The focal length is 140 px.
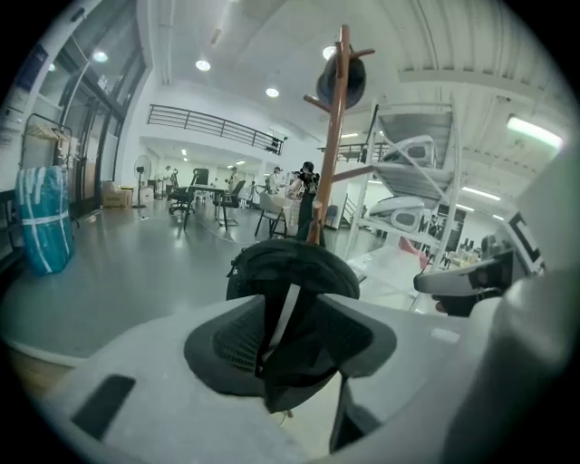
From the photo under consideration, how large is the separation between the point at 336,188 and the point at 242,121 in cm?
495.2

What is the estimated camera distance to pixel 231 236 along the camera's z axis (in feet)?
7.37

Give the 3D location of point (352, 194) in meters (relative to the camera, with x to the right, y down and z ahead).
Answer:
(2.217, -1.225, 4.524)

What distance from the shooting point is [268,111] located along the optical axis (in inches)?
207.76

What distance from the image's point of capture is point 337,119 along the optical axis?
0.847 ft

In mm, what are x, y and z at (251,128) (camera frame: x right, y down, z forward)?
(-1717, -4527, 5194)

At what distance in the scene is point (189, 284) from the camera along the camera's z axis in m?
1.05

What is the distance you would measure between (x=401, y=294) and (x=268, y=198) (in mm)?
1916

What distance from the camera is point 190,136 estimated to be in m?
3.90

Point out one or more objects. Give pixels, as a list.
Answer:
- backpack (291, 267)

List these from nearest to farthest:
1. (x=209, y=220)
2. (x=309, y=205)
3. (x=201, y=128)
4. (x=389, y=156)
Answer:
(x=389, y=156) < (x=309, y=205) < (x=209, y=220) < (x=201, y=128)

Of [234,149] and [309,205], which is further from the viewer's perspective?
[234,149]

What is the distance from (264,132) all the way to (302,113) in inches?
82.66

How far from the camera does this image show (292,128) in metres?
6.41

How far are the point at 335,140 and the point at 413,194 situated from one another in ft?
5.25

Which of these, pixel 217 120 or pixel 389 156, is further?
pixel 217 120

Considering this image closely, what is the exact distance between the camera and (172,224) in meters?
2.28

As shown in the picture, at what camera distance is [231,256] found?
5.364ft
